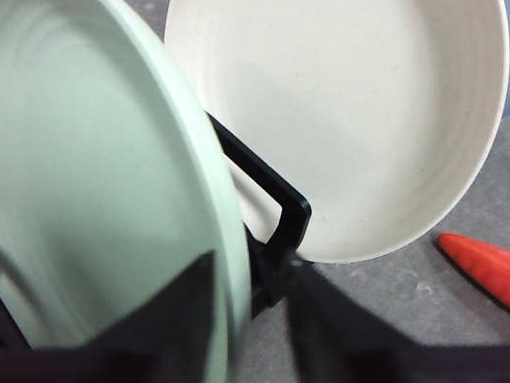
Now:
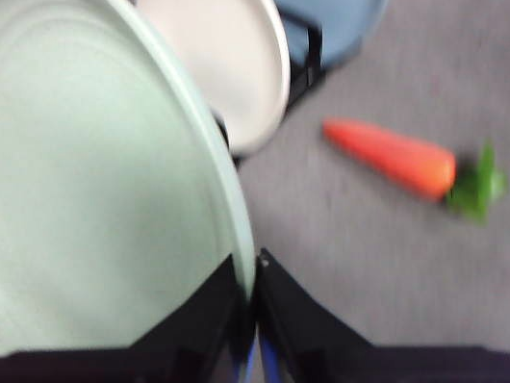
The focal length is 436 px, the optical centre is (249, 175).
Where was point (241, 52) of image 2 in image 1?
[364, 91]
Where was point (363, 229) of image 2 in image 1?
out of view
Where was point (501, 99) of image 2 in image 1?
out of view
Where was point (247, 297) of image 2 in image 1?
on the gripper
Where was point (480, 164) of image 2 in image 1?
out of view
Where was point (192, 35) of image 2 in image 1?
[269, 48]
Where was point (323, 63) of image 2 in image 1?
hidden
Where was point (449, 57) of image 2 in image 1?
out of view
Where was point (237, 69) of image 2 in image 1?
[344, 119]
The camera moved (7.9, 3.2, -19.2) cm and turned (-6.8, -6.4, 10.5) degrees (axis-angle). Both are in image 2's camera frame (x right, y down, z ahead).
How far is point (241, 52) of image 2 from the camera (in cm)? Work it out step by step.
Same point in image 1: (364, 91)
Lens distortion: small
With the camera's turn undone = (364, 91) rotated by (6.8, 6.4, -10.5) degrees = (399, 6)
Shift in x = 399 - 241 = 158 px
Pixels from centre = 399 - 249 = 150 px
Depth = (focal length × move right - pixels from centre × move ahead) / shift = (436 × 7.9 - 150 × (-19.2)) / 158 = (3444.4 - (-2880)) / 158 = 6324.4 / 158 = 40.0 cm
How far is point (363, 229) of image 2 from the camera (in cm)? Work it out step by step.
Same point in image 1: out of view, so can't triangulate
Depth by eye ≈ 41.5 cm
